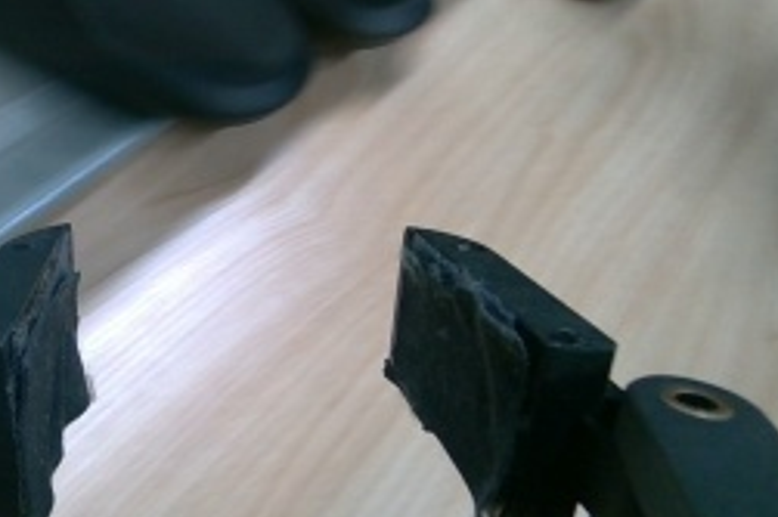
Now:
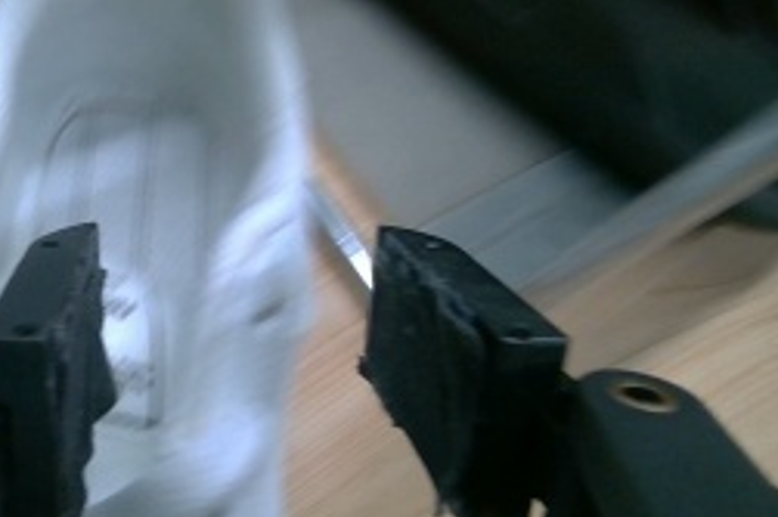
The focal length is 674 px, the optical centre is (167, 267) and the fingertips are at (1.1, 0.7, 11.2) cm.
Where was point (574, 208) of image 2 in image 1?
[57, 137]
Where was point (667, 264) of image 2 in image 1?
[165, 174]
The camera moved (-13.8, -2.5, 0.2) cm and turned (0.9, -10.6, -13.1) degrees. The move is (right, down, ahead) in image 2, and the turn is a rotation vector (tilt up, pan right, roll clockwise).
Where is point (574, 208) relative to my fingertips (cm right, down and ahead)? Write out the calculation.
Same point in image 1: (57, 137)
Lens distortion: small
Corrected for the turn = (57, 137) rotated by (-0.9, 10.6, 13.1) degrees = (212, 142)
Shift in x = 212 − 574 = -362 px
Pixels from centre = 212 − 167 = 45 px
Depth = (focal length × move right − pixels from centre × move ahead) ÷ shift = (674 × (-13.8) − 45 × 0.2) ÷ (-362) = (-9301.2 − 9) ÷ (-362) = -9310.2 ÷ (-362) = 25.7 cm
Right of the camera ≈ 15.7 cm
Down from the camera ≈ -2.3 cm
Offset = (right, down, depth) − fingertips = (15.7, -2.3, 25.7) − (1.1, 0.7, 11.2) = (14.6, -3.0, 14.5) cm
Would closing now pinch that exact spot? no
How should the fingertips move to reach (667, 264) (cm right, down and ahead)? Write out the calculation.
Same point in image 1: (165, 174)
Lens distortion: small
Corrected for the turn = (165, 174) rotated by (-0.9, 10.6, 13.1) degrees = (310, 199)
Shift in x = 310 − 667 = -357 px
Pixels from centre = 310 − 167 = 143 px
Depth = (focal length × move right − pixels from centre × move ahead) ÷ shift = (674 × (-13.8) − 143 × 0.2) ÷ (-357) = (-9301.2 − 28.6) ÷ (-357) = -9329.8 ÷ (-357) = 26.1 cm
Right of the camera ≈ 19.6 cm
Down from the camera ≈ -0.1 cm
Offset = (right, down, depth) − fingertips = (19.6, -0.1, 26.1) − (1.1, 0.7, 11.2) = (18.5, -0.8, 14.9) cm
Would closing now pinch that exact spot? no
